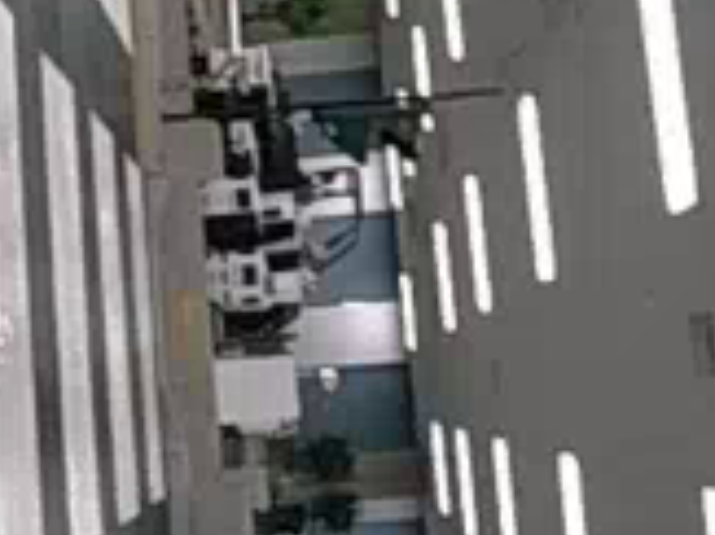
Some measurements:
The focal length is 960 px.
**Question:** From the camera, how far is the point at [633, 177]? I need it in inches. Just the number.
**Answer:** 196.4

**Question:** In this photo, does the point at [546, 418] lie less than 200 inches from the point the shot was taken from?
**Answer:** nope

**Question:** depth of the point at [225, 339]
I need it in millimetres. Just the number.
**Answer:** 9897

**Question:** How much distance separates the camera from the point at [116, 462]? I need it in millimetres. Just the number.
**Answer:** 4876

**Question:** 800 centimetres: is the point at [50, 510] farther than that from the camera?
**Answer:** nope

